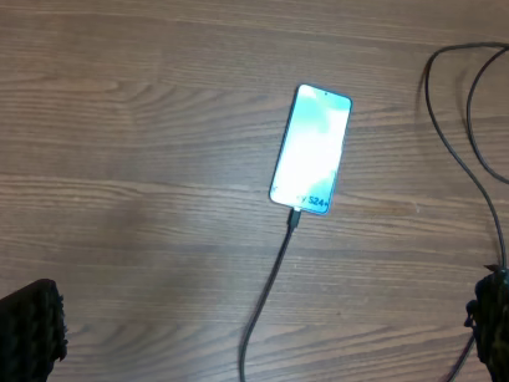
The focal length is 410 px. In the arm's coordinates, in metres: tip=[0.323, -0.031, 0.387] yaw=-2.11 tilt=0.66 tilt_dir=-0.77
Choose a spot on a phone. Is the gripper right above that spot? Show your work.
Phone: pixel (308, 168)
Going straight down, the gripper lands at: (196, 247)
Offset right in the picture ~ 0.135 m
Offset up in the picture ~ 0.098 m
Picture right, in the arm's axes = (cos(yaw), sin(yaw)) = (cos(-2.11), sin(-2.11)) = (-0.513, -0.858)
Picture up, in the arm's axes = (-sin(yaw), cos(yaw)) = (0.858, -0.513)
Move = offset right * picture right + offset up * picture up = 0.135 * (-0.513, -0.858) + 0.098 * (0.858, -0.513) = (0.015, -0.166) m
Target = tip + move = (0.323, -0.031) + (0.015, -0.166) = (0.338, -0.197) m
Distance to move = sqrt(0.015**2 + (-0.166)**2) = 0.167 m
Lined up (within 0.02 m)? 0.167 >= 0.02, so no
